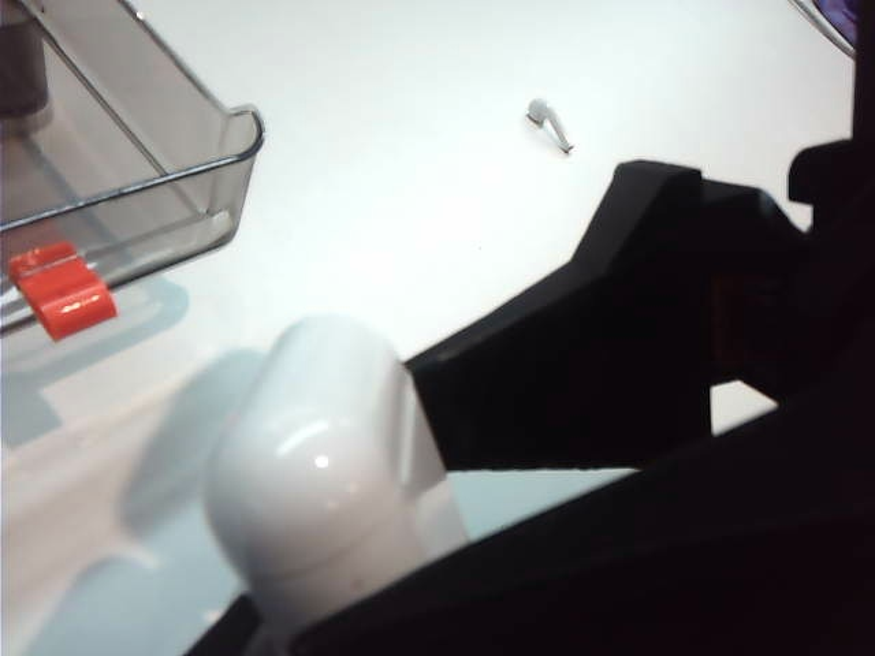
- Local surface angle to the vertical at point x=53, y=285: 86 degrees
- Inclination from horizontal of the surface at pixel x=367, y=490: 27 degrees
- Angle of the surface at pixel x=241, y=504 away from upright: 39 degrees
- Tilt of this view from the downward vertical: 41 degrees
